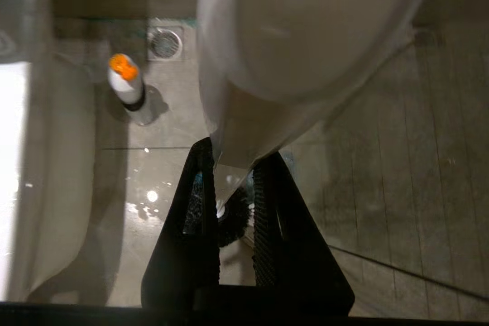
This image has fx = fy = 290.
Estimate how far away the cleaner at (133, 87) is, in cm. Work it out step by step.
Physical size ≈ 5.8 cm
Edges: (117, 96), (143, 82)
Size in pixels = √((143 − 117)² + (96 − 82)²) = 30 px
Depth = focal length × physical size / size in pixels = 290 × 5.8 / 30 = 56.1 cm
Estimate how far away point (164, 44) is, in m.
0.805
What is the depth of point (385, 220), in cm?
74.6
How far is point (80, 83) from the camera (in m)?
0.680
